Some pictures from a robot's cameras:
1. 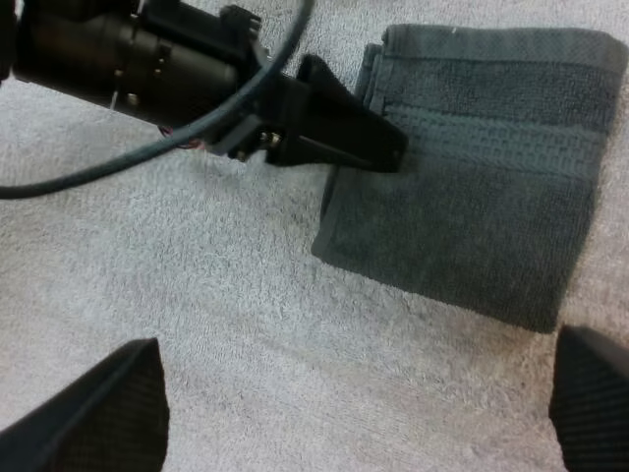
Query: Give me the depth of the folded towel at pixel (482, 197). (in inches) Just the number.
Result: 13.8
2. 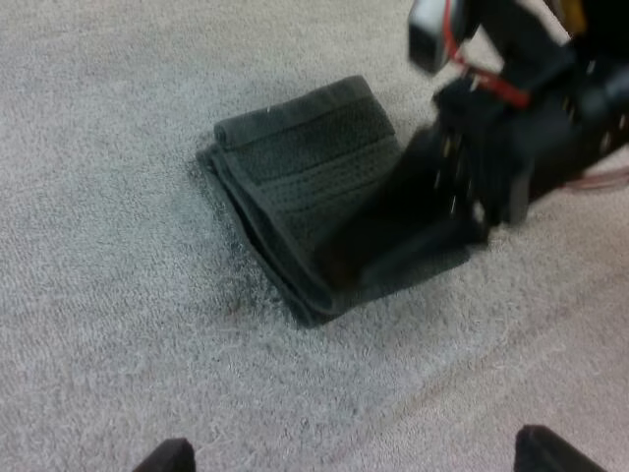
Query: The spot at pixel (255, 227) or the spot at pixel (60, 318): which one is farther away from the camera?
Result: spot at pixel (255, 227)
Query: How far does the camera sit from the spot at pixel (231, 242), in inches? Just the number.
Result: 14.6
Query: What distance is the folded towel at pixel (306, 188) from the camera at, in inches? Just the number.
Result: 15.5
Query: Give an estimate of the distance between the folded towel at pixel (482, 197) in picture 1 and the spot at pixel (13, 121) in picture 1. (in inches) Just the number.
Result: 15.7
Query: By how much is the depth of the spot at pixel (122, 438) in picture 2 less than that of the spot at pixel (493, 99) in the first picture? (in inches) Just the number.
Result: 2.2
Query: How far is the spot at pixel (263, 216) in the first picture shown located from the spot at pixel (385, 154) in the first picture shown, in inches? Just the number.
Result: 3.9
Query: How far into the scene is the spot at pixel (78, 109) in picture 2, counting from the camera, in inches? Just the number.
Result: 14.6
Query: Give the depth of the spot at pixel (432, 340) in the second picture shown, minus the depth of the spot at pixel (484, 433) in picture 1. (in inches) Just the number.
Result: 2.3
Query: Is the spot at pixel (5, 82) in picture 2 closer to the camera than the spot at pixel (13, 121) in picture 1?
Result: yes
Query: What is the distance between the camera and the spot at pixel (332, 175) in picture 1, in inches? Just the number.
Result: 15.3
